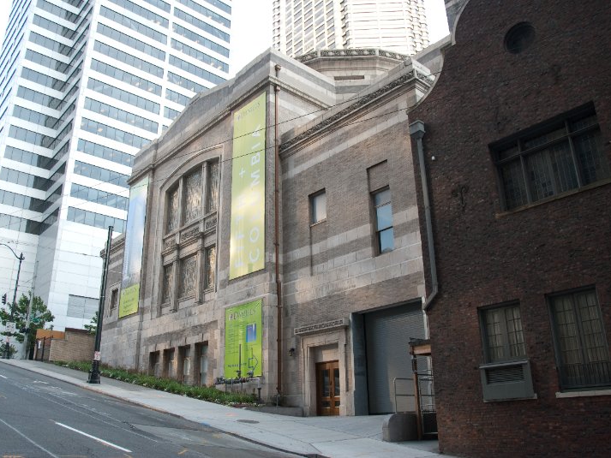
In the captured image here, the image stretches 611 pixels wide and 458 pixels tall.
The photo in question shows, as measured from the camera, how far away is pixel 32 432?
1251 cm

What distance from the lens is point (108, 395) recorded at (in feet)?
78.2

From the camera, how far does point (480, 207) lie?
15.0 metres

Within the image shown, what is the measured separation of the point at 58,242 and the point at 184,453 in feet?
229

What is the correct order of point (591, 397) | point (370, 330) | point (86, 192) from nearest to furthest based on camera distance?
point (591, 397)
point (370, 330)
point (86, 192)

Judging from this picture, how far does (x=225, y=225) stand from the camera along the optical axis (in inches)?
1209

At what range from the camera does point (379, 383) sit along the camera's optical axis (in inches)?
872

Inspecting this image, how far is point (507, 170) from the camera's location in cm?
1514

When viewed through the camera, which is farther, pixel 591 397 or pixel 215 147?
pixel 215 147

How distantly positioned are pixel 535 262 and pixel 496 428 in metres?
3.97

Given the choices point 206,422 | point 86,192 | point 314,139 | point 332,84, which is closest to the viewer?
point 206,422

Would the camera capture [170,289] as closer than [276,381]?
No

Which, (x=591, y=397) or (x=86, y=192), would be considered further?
(x=86, y=192)

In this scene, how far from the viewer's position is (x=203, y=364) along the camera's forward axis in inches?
1216

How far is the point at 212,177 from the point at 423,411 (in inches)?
827

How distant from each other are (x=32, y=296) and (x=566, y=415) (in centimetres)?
5568

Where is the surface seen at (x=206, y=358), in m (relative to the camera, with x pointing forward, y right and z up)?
(30.52, -5.33, -6.99)

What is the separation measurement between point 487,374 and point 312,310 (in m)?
11.8

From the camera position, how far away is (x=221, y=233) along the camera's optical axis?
3083 cm

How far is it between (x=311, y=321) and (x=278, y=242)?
4430 mm

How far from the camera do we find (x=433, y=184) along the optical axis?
16344mm

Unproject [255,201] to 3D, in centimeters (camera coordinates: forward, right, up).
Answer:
(2814, -248, 136)

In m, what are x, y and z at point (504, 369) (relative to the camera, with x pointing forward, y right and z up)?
(13.42, 4.67, -3.30)
